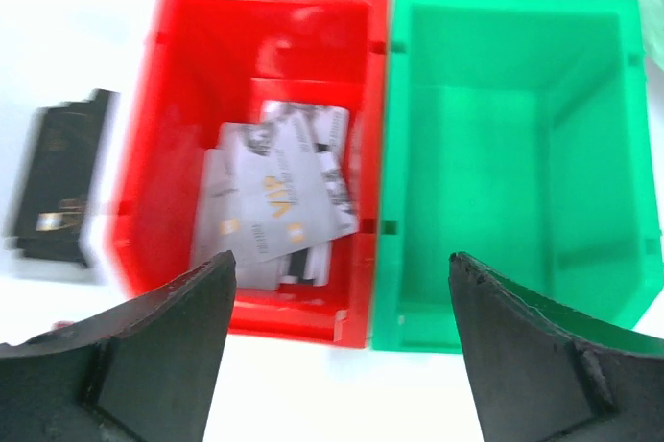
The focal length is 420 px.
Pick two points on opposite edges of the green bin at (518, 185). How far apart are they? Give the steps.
True size ≈ 12.0 cm
Opposite edges: (384, 168), (652, 180)
Size in pixels = √((652 − 384)² + (180 − 168)²) = 268 px
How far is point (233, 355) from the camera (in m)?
0.248
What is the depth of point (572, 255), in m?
0.225
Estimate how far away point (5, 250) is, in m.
0.269
